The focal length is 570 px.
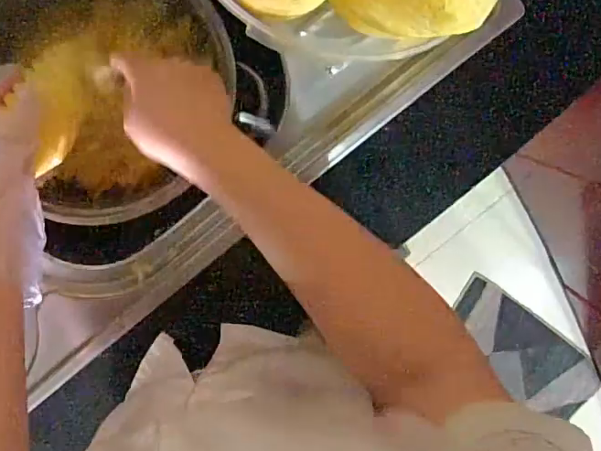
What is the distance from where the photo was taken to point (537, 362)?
1510 mm

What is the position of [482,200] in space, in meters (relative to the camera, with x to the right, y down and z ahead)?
(0.469, -0.080, 1.392)

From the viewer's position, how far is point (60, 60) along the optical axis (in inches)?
18.17

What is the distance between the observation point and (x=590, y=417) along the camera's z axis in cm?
158.8

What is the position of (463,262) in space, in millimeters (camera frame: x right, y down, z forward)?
(424, 75, 1415)

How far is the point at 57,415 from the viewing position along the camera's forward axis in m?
0.469

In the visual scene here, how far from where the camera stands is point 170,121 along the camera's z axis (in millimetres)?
401

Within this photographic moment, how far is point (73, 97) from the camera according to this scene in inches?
17.90

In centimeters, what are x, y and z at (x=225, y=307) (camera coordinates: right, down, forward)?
(-6.5, 7.1, 48.1)

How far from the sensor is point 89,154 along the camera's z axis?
0.565m

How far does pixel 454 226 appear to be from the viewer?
4.563 feet

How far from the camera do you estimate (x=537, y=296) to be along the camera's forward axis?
4.663 feet
